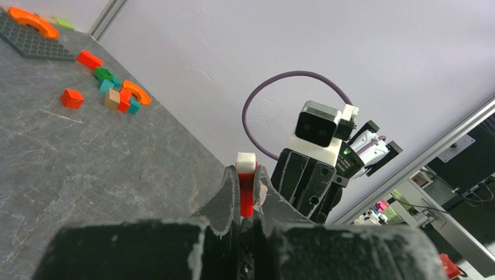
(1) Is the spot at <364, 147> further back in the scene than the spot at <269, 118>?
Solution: nope
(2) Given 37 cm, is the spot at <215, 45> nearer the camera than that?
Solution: nope
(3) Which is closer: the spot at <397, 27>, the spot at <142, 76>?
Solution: the spot at <397, 27>
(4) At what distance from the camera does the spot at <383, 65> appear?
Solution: 72.3 cm
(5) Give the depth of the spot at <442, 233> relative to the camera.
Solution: 89.0 cm
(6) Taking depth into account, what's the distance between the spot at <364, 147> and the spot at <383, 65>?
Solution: 36.3 cm
